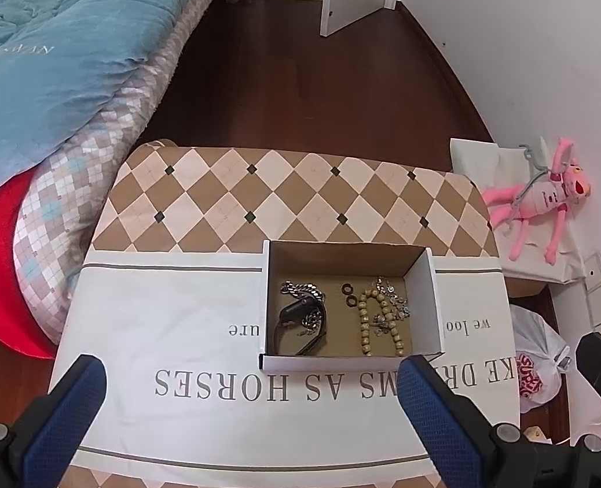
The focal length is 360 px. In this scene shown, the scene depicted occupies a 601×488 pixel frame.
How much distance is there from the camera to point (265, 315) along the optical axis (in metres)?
0.317

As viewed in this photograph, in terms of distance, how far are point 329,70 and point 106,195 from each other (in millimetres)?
1257

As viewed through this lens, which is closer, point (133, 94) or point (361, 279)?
point (361, 279)

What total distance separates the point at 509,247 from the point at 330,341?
654 millimetres

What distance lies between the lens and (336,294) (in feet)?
1.347

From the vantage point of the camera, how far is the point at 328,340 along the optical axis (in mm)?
383

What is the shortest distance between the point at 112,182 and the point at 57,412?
1.723 feet

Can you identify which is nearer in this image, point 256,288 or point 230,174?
point 256,288

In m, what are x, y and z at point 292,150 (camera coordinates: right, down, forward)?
(-0.022, -0.315, 1.166)

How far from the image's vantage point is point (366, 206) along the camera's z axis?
485 millimetres

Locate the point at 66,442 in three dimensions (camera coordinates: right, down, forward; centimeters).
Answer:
(-6.1, 5.4, 6.9)

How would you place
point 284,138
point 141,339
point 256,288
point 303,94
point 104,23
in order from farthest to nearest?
point 303,94 > point 284,138 > point 104,23 > point 256,288 > point 141,339

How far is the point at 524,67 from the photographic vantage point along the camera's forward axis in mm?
915

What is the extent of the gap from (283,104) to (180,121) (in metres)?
0.393

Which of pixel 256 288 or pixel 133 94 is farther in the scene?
pixel 133 94

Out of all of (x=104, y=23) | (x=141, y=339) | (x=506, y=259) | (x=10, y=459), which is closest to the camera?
(x=10, y=459)

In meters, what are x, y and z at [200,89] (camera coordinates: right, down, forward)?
(-0.388, -0.631, 1.299)

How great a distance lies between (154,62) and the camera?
2.110ft

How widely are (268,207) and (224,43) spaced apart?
1.440m

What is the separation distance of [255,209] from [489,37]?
50.45 inches

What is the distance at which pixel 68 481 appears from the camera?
255 millimetres

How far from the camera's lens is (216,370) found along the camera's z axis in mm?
353

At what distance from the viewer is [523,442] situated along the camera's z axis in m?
0.064
